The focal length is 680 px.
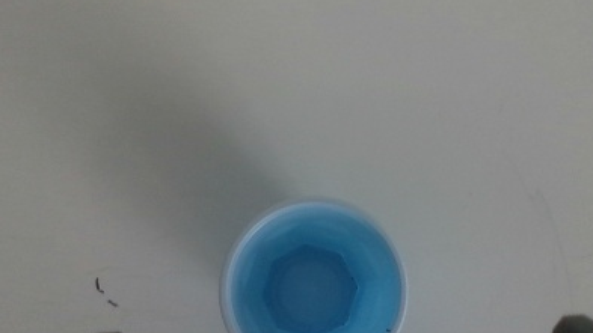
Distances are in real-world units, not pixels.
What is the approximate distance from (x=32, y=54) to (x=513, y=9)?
25.4 cm

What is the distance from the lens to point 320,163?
34.9cm

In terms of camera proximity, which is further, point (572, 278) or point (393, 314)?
point (572, 278)

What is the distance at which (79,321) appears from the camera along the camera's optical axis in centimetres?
33.0

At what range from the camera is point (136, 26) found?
36.5 centimetres

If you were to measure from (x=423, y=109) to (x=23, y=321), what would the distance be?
224mm

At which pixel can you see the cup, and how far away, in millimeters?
(313, 291), 337 millimeters

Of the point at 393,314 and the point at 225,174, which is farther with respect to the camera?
the point at 225,174

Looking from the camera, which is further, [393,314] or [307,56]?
[307,56]

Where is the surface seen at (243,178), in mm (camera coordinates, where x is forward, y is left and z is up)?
(347, 27, -6)

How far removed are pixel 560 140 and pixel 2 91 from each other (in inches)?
11.32

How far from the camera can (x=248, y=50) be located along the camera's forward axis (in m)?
0.363

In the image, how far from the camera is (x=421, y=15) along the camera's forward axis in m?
0.368

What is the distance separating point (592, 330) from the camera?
0.105 metres

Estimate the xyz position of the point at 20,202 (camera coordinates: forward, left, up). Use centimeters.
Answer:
(34.4, 13.6, -1.8)

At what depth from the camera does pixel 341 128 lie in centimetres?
35.4

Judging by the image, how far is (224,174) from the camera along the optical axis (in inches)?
13.69

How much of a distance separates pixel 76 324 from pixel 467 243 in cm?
19.6
